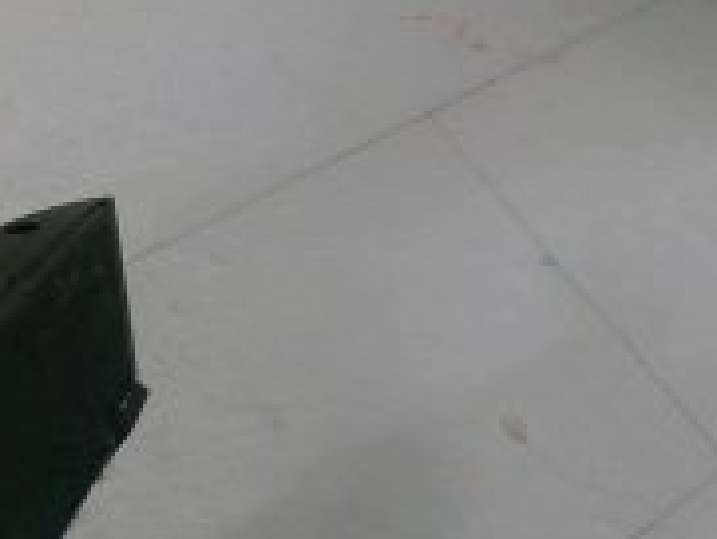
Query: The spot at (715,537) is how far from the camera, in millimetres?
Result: That's 132 mm.
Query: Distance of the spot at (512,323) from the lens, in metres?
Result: About 0.153 m from the camera.
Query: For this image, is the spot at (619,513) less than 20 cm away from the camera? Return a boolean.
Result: true
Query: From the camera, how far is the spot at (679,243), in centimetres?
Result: That's 16.3 cm.
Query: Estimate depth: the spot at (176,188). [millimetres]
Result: Looks like 169 mm.
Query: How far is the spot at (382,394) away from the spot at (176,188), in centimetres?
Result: About 5.9 cm, straight-line.
